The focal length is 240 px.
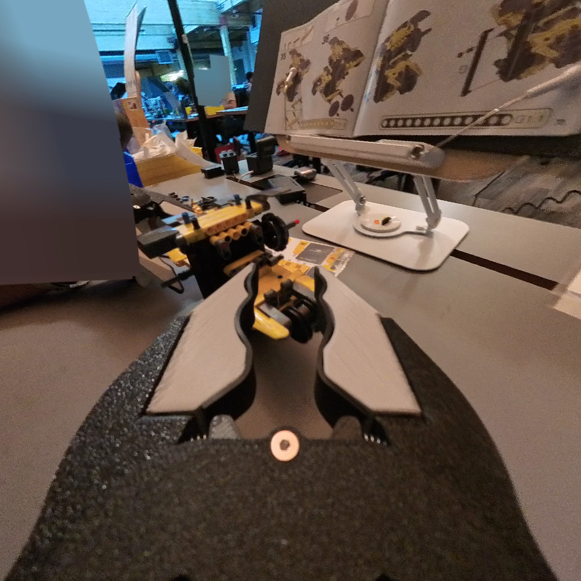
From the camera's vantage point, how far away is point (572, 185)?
6.992ft

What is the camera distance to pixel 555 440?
162mm

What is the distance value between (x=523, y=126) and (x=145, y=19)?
285.10 inches

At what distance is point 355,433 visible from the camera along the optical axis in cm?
5.7

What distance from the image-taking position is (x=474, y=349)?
218 mm

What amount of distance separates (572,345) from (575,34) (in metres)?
0.23

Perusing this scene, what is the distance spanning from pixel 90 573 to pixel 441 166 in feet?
0.95

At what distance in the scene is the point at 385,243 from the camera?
14.31 inches

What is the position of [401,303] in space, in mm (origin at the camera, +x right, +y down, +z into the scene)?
(123, 14, 271)

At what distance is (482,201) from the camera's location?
208.8 cm

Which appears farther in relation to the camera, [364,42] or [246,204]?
[364,42]

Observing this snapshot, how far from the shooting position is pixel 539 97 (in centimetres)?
16.4

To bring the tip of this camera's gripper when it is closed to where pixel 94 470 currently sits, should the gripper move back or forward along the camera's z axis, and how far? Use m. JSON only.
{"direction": "back", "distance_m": 0.101}

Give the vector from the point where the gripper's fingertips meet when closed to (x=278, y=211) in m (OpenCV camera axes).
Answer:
(-0.025, -0.148, 0.349)

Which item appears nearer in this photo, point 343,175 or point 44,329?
point 44,329

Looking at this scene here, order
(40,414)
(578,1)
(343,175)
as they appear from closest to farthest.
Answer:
(578,1) < (40,414) < (343,175)

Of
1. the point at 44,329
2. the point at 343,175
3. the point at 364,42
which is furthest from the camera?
the point at 343,175

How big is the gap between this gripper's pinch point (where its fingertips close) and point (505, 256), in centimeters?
32.4

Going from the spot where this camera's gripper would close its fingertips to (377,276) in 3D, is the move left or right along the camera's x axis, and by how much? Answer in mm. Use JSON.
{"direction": "right", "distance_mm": 112}

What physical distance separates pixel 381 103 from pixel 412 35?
4.9 cm

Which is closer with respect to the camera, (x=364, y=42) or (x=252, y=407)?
(x=252, y=407)

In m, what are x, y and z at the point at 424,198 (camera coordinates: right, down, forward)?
(0.165, -0.114, 0.301)

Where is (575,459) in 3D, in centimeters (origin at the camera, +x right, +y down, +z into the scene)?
(17.9, 10.6, 15.3)

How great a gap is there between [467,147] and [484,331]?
0.539 ft

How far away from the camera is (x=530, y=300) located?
0.839 feet

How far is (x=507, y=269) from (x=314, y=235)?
258 millimetres

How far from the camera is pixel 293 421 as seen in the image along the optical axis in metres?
0.19
